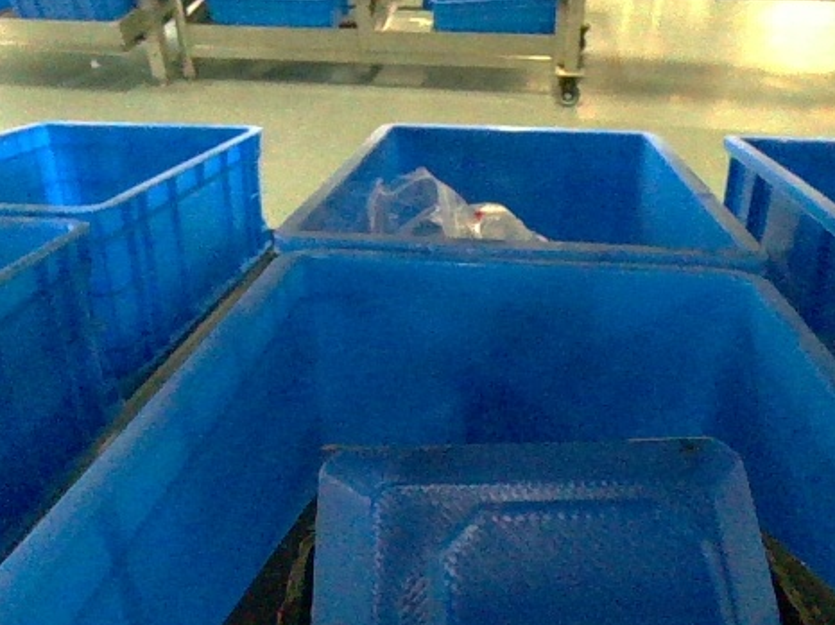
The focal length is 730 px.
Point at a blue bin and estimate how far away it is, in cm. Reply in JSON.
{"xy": [617, 192], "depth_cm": 90.5}
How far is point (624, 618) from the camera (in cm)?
6.5
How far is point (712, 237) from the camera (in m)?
0.571
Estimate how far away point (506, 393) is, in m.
0.522
